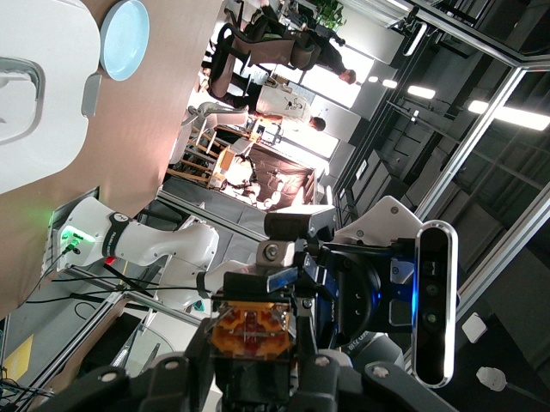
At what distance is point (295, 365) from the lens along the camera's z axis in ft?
0.43

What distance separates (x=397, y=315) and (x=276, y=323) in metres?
0.17

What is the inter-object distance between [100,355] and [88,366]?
8.2 centimetres

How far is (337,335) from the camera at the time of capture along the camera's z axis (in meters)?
0.23

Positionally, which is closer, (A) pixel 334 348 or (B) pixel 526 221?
(A) pixel 334 348

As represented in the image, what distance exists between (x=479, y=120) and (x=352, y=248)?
1.17 metres

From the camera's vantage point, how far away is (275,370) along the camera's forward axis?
12.9cm

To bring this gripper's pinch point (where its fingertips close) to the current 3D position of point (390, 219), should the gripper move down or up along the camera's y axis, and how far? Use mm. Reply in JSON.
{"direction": "up", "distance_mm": 54}

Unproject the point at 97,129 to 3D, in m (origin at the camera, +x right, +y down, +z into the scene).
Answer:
(-0.462, -0.207, 0.848)

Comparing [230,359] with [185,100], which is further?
[185,100]

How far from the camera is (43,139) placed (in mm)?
429

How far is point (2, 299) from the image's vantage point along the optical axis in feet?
2.52

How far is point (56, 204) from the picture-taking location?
81.4 cm

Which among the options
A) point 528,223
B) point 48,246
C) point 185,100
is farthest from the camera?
point 185,100

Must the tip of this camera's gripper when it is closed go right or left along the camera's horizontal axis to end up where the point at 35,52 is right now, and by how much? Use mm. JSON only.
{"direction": "left", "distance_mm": 252}

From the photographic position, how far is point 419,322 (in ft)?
0.81

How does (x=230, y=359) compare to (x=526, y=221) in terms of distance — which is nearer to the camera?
(x=230, y=359)

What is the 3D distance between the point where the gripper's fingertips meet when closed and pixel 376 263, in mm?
131

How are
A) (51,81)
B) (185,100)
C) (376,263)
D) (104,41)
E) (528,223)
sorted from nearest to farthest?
(376,263), (51,81), (104,41), (528,223), (185,100)

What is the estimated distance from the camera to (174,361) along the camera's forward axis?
0.12 m

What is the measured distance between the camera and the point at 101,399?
99 millimetres

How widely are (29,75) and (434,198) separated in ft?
4.08

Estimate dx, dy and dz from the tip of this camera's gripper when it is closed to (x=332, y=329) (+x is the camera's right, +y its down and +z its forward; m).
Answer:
(0.047, 0.017, 0.057)

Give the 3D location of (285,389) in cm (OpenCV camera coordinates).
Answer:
(0.3, 7.0, 12.8)

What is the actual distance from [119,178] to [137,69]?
381mm

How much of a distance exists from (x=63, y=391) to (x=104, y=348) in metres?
2.02

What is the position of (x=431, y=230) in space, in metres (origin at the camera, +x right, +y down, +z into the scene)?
(0.114, 0.015, 0.246)
